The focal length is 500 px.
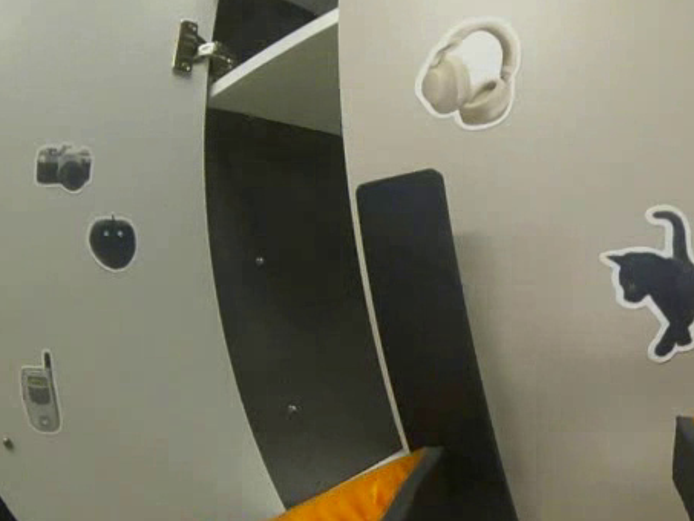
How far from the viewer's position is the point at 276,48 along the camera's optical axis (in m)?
0.377

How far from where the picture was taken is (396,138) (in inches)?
8.52

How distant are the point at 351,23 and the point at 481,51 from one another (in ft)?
0.274

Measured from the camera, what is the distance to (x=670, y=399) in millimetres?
148

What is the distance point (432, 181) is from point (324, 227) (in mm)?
387

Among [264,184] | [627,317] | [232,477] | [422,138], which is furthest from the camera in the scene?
[264,184]

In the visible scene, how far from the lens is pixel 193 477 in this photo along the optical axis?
0.374m

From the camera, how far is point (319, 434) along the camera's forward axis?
0.501m

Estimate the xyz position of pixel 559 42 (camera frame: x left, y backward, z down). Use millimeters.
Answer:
(-81, -171, -104)

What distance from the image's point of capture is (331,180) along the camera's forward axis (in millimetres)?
574

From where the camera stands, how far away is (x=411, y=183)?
7.04 inches

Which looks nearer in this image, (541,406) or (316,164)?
(541,406)

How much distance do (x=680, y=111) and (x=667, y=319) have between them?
92mm

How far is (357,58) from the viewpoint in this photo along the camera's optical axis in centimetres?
23.2

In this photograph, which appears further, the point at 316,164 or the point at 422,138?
the point at 316,164

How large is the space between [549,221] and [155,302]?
0.324 m

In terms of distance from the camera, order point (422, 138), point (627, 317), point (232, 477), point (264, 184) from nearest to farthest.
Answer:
point (627, 317), point (422, 138), point (232, 477), point (264, 184)

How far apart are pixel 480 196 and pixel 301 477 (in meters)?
0.409

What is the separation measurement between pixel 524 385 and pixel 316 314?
36.4 cm

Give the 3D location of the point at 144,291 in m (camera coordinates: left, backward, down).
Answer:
(0.170, -0.380, 0.030)

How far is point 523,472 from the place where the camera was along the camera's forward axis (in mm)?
184

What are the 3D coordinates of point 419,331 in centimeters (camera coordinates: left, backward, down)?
(-2.6, -17.8, 3.0)

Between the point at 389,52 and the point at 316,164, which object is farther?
the point at 316,164
